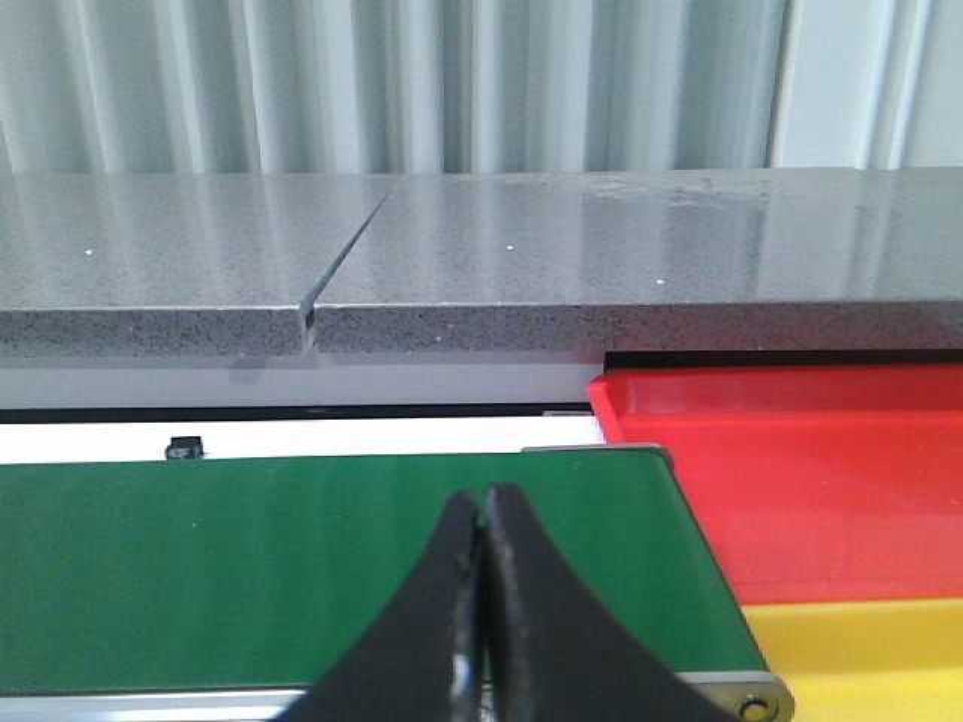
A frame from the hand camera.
Centering the claw on the yellow tray at (x=858, y=661) means moving it 164 mm to the right and 172 mm down.
From the end effector fingertips to the red plastic tray at (x=820, y=473) it is 426 mm.
Projected onto the approach axis, the distance from the fingertips to the yellow tray at (x=858, y=661) comes to 155 mm.
